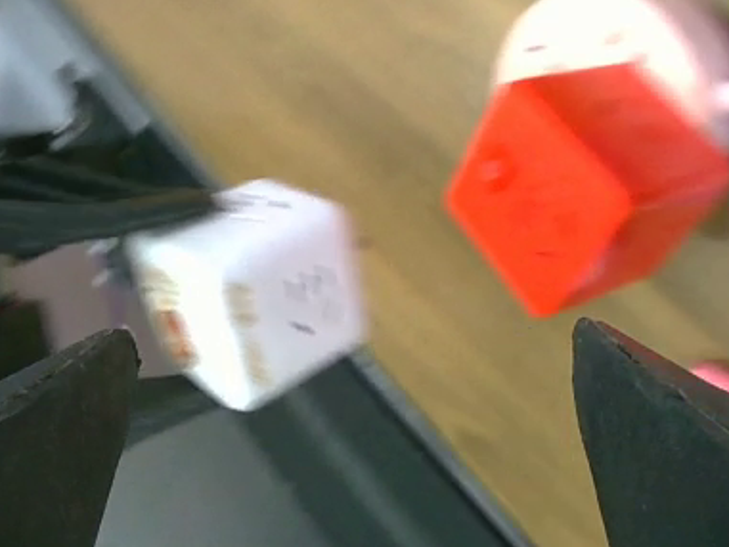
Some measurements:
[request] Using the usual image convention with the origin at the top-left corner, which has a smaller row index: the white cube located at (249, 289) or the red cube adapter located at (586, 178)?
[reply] The red cube adapter
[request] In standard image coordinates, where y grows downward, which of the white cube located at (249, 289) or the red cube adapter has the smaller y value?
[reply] The red cube adapter
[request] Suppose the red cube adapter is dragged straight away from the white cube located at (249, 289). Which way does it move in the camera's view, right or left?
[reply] Right
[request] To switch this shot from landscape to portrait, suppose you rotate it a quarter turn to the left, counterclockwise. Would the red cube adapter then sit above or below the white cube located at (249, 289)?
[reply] Above
